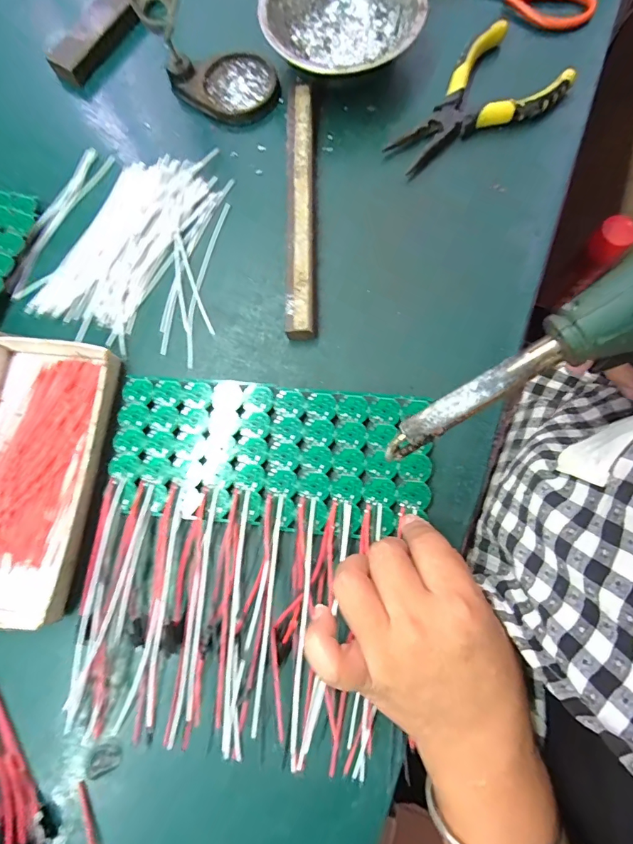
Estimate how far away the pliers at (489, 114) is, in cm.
33.7
